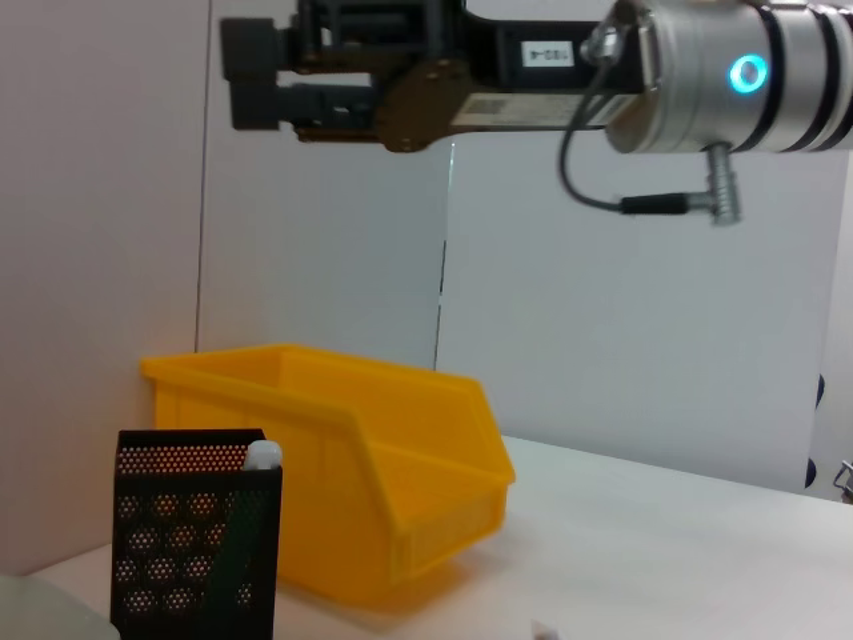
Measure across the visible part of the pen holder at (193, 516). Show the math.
Actual span ≈ 6.9 cm
Edges: (114, 532), (278, 537)
Apparent span = sqrt((278 - 114)^2 + (537 - 532)^2) = 164 px
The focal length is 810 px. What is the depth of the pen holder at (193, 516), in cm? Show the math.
Distance from the camera = focal length * actual span / apparent span = 810 * 6.9 / 164 = 34.1 cm
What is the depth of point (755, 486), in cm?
84.1
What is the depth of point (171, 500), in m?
0.352
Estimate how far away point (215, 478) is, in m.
0.356
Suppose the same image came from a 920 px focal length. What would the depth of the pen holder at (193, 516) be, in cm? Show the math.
Distance from the camera = focal length * actual span / apparent span = 920 * 6.9 / 164 = 38.7 cm
